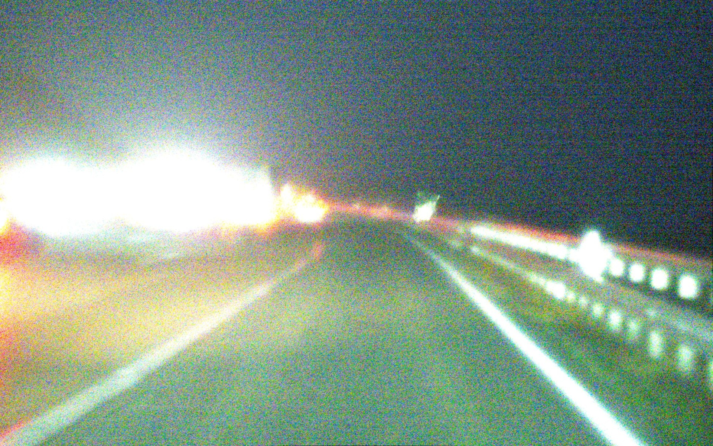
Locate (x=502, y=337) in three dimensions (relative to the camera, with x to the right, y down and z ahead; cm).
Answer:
(176, 140, 1511)

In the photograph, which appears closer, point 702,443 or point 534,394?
point 702,443

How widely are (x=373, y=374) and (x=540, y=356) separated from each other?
256 centimetres

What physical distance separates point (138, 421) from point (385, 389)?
2380 millimetres

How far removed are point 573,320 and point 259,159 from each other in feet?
203

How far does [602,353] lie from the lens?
1356cm

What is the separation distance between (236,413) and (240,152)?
69.6m

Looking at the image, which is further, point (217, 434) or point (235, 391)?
point (235, 391)

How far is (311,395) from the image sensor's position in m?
10.1

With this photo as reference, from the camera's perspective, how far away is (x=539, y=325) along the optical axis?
16683mm

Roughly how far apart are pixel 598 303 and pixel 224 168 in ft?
200

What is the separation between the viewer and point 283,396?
991cm

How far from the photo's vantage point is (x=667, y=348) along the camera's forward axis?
13468 mm

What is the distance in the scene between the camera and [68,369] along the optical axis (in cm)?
1114

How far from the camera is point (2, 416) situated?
8871 millimetres

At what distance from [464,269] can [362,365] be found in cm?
1748

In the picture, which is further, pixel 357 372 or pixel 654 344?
pixel 654 344

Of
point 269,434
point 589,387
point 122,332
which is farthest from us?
point 122,332

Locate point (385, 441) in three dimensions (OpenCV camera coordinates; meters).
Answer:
(0.20, 1.42, 8.15)

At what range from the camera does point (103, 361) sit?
11890 millimetres

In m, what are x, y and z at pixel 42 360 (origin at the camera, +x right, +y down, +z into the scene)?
(-2.83, 1.28, 11.56)

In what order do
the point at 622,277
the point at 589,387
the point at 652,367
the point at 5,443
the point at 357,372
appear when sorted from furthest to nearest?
the point at 622,277
the point at 652,367
the point at 357,372
the point at 589,387
the point at 5,443

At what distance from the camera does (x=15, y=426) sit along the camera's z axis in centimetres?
840
